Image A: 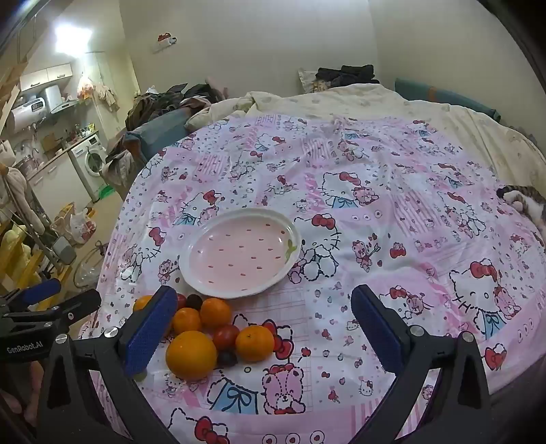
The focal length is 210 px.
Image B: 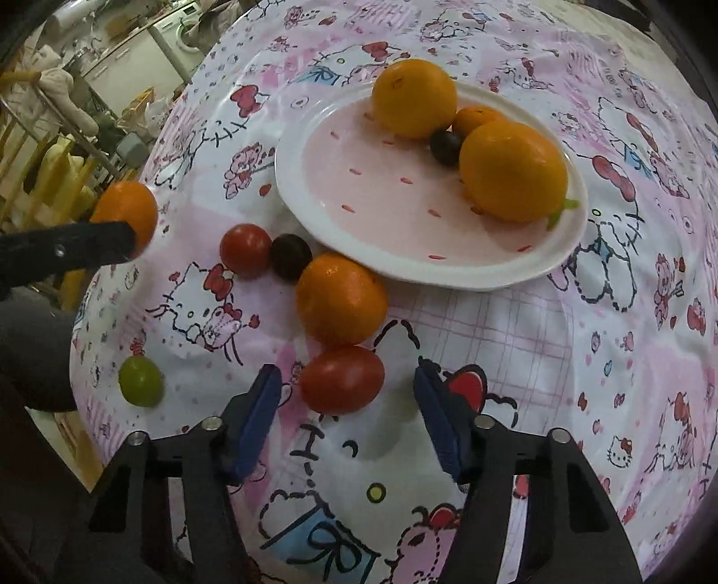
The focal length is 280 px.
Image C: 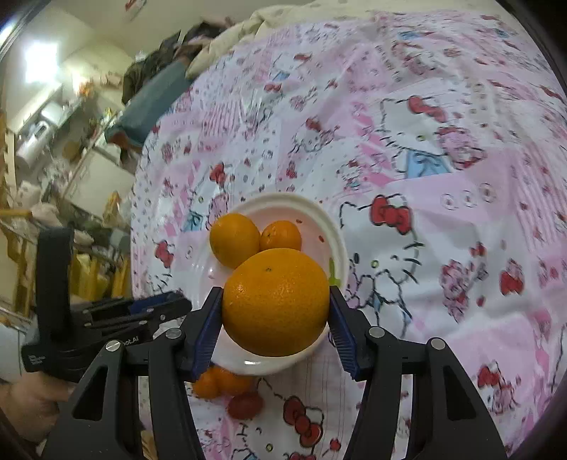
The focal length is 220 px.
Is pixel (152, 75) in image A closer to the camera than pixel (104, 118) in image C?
yes
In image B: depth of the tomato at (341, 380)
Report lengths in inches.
4.3
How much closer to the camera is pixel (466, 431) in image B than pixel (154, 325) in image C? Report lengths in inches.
3.1
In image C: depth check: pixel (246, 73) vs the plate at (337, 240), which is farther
pixel (246, 73)
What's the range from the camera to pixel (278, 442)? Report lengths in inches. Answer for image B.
4.6
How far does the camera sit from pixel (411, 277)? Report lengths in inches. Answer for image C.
5.9
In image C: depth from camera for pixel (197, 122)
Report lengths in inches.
17.0
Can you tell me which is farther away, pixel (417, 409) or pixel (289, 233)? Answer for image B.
pixel (289, 233)
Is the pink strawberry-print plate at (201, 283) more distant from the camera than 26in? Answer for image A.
no
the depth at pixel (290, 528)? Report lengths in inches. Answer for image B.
3.7
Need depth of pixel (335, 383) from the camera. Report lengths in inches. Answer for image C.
5.8
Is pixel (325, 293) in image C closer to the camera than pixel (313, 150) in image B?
yes
